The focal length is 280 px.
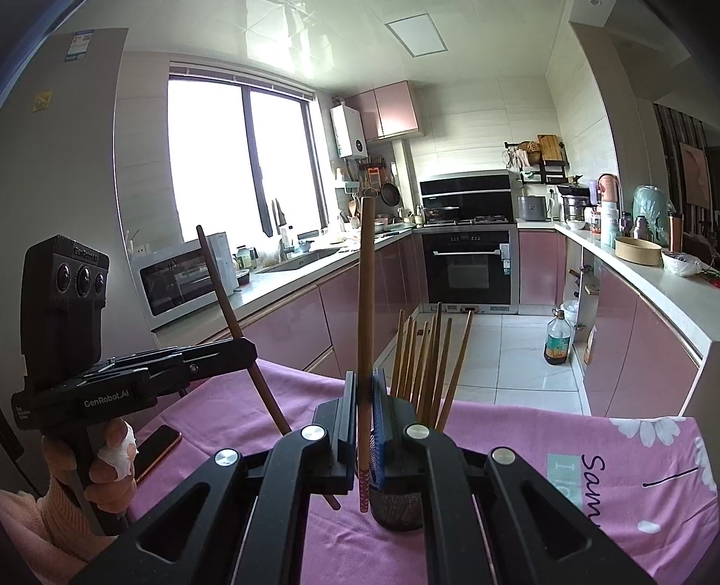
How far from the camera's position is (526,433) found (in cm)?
28.4

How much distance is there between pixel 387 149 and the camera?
2.636 m

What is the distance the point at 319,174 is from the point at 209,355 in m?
2.441

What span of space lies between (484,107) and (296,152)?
184.0cm

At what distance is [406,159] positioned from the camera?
2.587 m

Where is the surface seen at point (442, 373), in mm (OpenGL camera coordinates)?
(78, -76, -246)

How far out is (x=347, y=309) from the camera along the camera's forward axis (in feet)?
4.642

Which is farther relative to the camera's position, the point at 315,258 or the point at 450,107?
the point at 450,107

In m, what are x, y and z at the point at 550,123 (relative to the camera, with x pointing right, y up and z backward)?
(1.793, 1.658, -1.808)

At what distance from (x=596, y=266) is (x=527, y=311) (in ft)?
3.515

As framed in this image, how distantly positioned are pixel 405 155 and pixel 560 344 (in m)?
2.231

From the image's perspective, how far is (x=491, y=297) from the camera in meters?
2.184

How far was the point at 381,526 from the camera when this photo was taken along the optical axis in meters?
0.215

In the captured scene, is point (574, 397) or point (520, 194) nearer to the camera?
point (574, 397)

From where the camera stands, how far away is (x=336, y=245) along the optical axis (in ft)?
6.095

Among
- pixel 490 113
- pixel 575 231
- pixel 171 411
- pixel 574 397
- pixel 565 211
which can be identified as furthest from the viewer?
pixel 490 113

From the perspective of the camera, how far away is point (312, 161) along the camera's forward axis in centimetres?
224.7
